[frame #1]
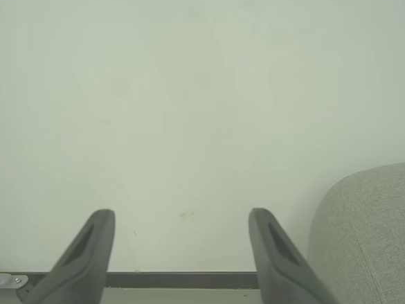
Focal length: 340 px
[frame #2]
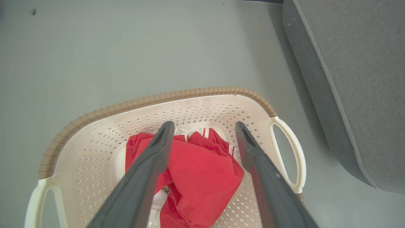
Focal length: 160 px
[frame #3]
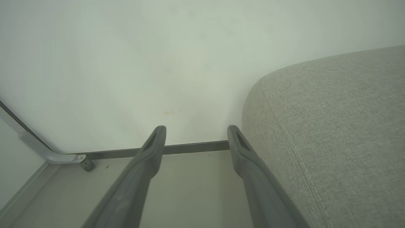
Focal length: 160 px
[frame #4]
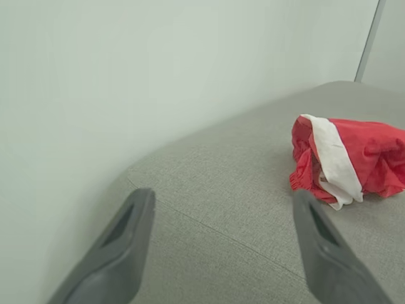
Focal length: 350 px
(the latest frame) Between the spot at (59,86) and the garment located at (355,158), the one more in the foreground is the garment located at (355,158).
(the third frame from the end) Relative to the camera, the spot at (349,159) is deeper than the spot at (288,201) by 0.268 meters.
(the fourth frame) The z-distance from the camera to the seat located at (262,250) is 0.401 meters.
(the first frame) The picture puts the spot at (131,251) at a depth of 0.764 meters.
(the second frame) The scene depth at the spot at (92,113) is 0.165 meters.
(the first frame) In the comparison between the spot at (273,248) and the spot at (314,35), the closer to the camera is the spot at (273,248).
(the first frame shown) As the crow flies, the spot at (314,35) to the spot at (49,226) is 0.668 meters.
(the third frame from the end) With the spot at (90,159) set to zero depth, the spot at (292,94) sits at 0.247 meters.
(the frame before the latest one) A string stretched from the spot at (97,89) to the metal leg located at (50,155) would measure 0.488 meters.
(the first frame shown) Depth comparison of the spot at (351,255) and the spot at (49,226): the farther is the spot at (49,226).
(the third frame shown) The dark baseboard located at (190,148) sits 0.621 meters from the camera.
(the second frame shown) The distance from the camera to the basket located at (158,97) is 0.193 meters.
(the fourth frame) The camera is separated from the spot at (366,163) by 0.409 meters.
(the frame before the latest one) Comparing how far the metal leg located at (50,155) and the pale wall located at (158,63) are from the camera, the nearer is the pale wall.
